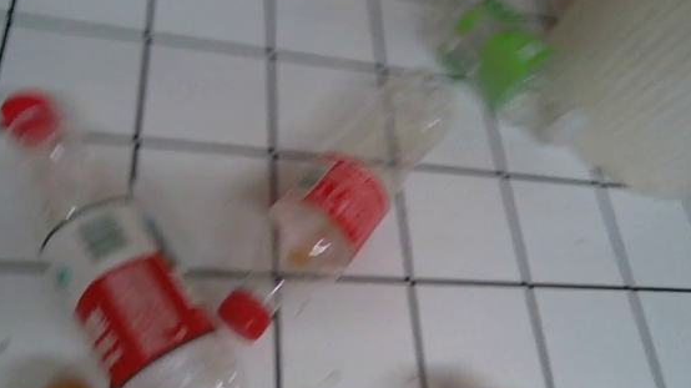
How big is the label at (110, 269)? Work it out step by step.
Actual size ~ 8.8 cm
Opposite edges: (77, 214), (163, 355)
Size in pixels = sqrt((163 - 77)**2 + (355 - 214)**2) = 165 px
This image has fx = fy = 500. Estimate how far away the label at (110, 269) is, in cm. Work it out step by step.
Depth = focal length * actual size / size in pixels = 500 * 8.8 / 165 = 26.7 cm
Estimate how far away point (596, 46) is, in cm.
39.8
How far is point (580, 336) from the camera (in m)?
0.378
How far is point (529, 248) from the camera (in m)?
0.398
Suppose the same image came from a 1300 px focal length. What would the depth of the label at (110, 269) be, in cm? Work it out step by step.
Depth = focal length * actual size / size in pixels = 1300 * 8.8 / 165 = 69.3 cm
